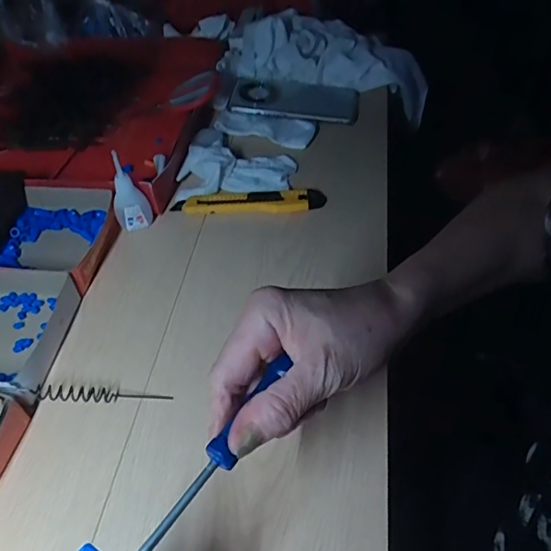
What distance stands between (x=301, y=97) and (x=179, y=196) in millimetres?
231

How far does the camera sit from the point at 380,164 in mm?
577

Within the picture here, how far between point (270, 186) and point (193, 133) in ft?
0.424

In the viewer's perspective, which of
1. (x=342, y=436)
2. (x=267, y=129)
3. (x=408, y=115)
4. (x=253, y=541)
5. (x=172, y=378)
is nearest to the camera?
(x=253, y=541)

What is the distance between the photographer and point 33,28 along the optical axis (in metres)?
0.718

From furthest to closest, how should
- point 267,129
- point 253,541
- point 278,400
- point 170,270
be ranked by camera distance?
point 267,129, point 170,270, point 253,541, point 278,400

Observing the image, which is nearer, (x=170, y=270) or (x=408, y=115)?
(x=170, y=270)

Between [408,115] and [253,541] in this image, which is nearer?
[253,541]

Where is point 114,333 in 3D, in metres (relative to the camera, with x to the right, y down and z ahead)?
(-0.145, 0.052, 0.453)

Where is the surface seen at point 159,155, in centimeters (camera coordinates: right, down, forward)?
(-13.5, -13.9, 58.6)

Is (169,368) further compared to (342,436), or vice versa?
(169,368)

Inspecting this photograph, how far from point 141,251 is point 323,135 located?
10.96 inches

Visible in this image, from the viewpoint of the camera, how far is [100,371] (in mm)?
424

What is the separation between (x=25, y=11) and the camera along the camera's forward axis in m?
0.701

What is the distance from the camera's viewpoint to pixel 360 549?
1.075 ft

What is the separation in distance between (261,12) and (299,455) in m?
0.676

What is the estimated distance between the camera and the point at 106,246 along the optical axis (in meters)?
0.509

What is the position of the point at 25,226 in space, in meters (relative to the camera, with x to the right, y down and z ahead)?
(-0.264, -0.052, 0.533)

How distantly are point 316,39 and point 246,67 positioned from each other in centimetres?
10.2

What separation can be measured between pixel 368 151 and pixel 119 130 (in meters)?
0.313

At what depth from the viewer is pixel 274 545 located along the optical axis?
33.3cm

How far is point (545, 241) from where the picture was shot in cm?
36.6

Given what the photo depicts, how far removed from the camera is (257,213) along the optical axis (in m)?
0.544
